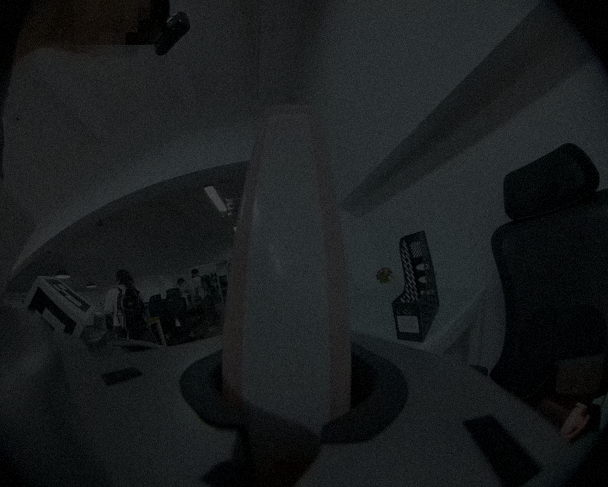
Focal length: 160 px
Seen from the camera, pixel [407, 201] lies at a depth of 0.83 m.
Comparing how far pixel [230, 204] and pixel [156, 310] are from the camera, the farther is pixel [230, 204].
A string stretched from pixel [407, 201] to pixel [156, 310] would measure 3.71 m.
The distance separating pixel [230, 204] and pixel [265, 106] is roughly 2.36 m.
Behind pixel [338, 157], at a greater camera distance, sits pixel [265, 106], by 0.43 m.
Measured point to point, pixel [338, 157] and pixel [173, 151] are 1.61 m apart.
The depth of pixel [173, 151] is 1.19 m.
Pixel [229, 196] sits 3.39 m from the camera.
